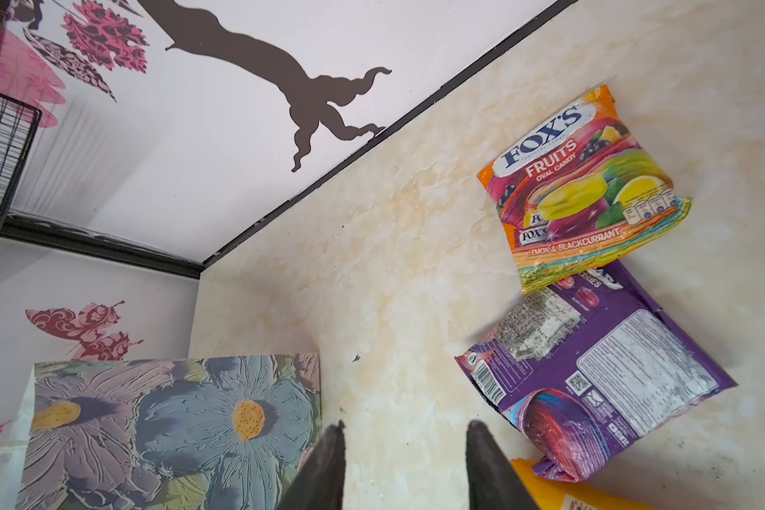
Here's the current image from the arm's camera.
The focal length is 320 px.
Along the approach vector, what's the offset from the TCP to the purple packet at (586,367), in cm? Roughly 10.5 cm.
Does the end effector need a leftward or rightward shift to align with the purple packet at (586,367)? Right.
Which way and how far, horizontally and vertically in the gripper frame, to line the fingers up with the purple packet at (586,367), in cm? Right: 13.1 cm; down: 7.9 cm.
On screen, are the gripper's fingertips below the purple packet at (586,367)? Yes.
